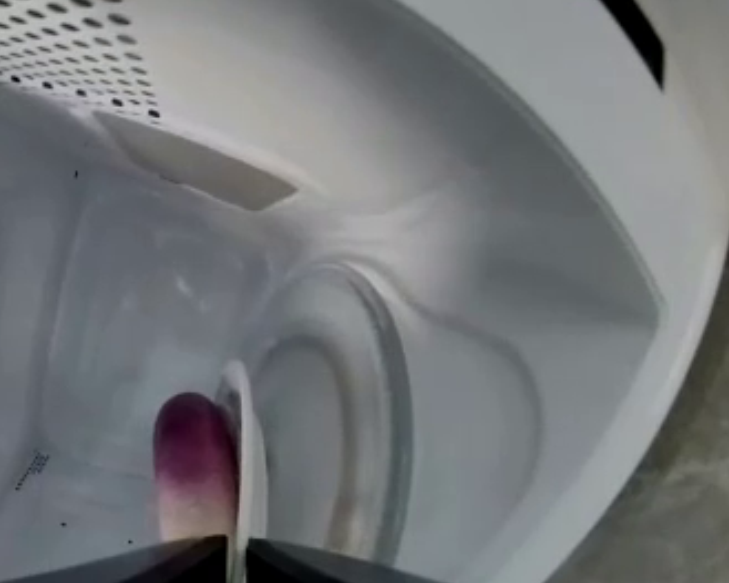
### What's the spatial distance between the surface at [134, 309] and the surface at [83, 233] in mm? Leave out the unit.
75

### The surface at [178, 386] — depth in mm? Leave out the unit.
256

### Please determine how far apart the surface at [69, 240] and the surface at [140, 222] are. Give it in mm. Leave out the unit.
59

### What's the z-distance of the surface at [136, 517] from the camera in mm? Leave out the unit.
210

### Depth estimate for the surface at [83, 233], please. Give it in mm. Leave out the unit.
206

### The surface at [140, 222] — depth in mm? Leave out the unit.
230

